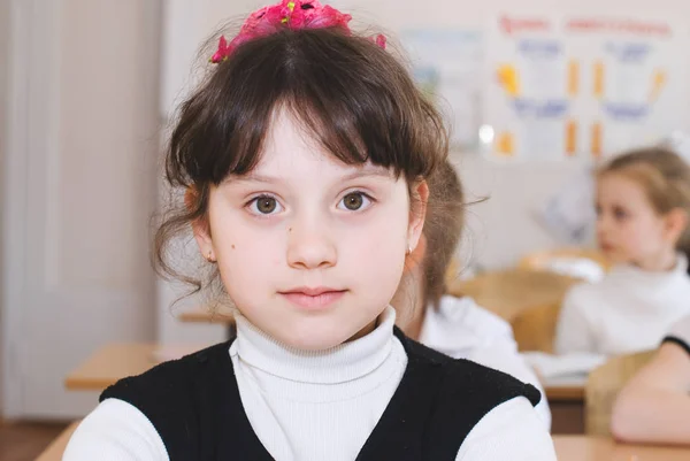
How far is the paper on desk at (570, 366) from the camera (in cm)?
237.9
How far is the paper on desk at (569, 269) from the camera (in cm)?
468.0
